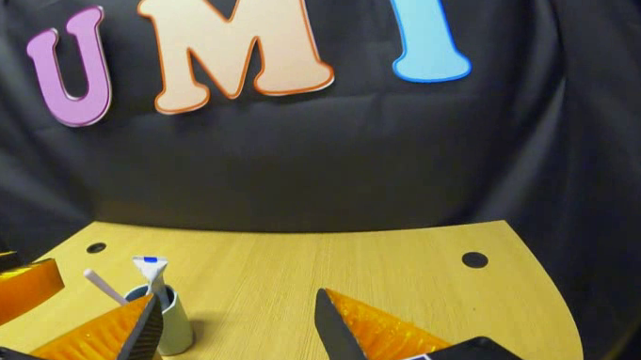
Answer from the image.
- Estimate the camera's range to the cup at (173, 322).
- 312 mm or so.
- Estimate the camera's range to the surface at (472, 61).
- 534 mm or so.
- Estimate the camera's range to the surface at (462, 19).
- 499 mm or so.
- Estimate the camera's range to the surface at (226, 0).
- 479 mm or so.
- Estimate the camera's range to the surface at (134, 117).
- 553 mm or so.
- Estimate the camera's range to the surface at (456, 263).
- 493 mm or so.
